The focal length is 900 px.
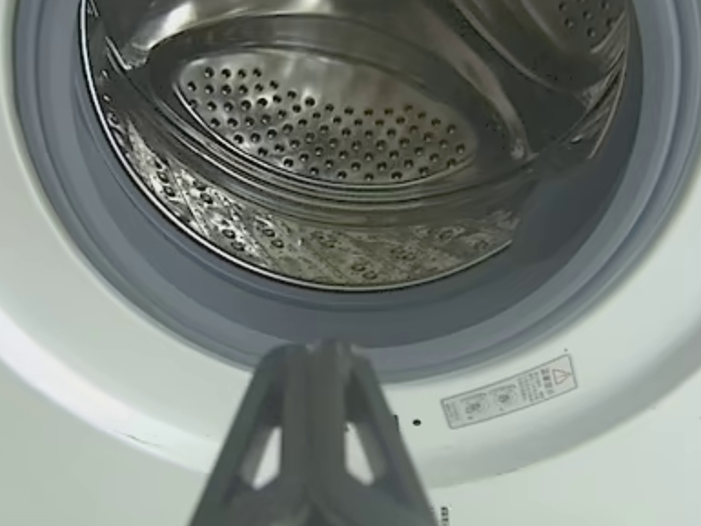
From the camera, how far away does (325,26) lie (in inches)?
32.66

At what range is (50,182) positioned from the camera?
0.484 meters

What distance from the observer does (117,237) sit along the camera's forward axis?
19.91 inches

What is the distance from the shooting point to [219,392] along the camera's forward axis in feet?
1.821

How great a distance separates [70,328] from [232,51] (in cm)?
39.8

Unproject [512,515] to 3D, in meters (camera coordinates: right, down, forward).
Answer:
(0.104, 0.165, 0.573)

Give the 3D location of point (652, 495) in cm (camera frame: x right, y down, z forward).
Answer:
(19.0, 14.8, 55.9)

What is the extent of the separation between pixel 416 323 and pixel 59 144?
0.228 metres

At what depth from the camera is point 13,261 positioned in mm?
512

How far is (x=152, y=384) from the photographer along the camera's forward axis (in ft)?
1.819

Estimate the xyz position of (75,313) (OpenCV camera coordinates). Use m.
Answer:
(-0.166, 0.031, 0.530)

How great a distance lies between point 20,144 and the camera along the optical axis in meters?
0.477

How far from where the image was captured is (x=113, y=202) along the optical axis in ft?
1.655

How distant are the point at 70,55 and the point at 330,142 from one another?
0.438m

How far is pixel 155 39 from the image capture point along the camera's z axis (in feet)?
2.759
